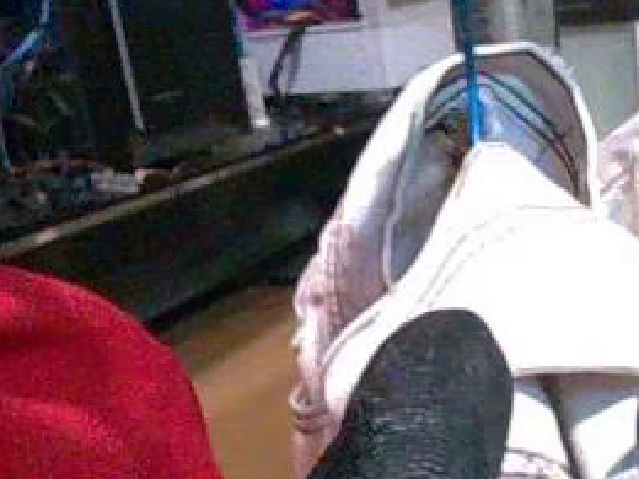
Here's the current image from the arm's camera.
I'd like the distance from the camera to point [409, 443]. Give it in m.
Its depth is about 0.071m.
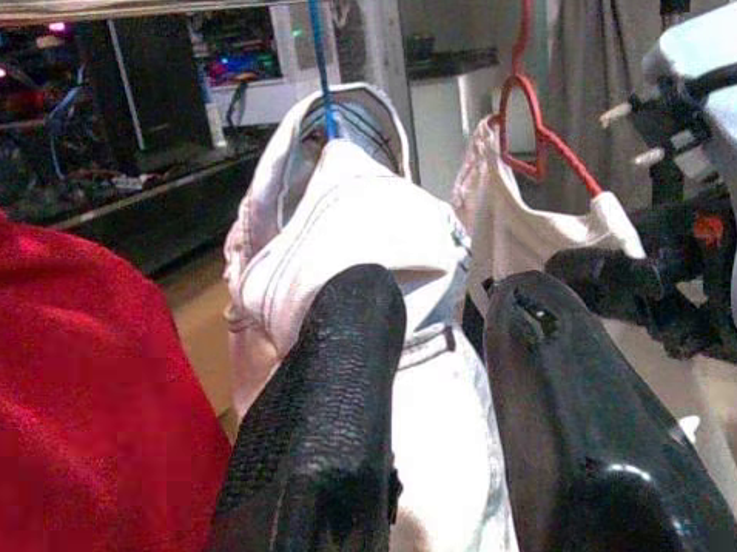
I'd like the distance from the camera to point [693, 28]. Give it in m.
Its depth is about 0.184m.
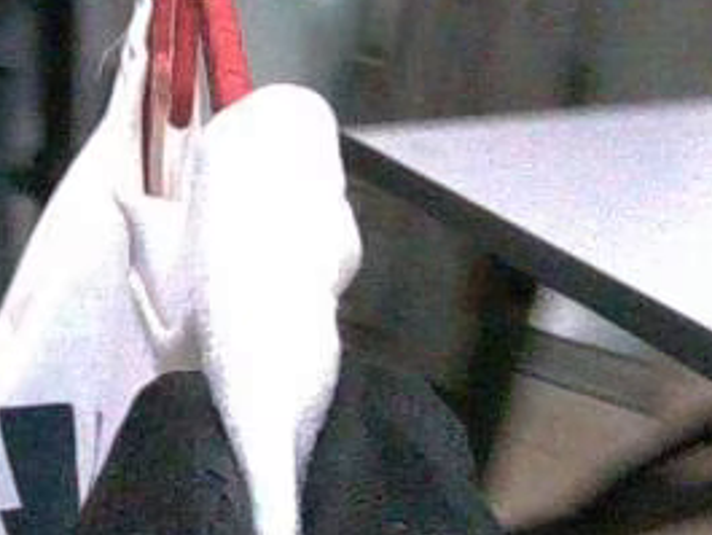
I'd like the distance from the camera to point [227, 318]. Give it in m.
Its depth is about 0.083m.
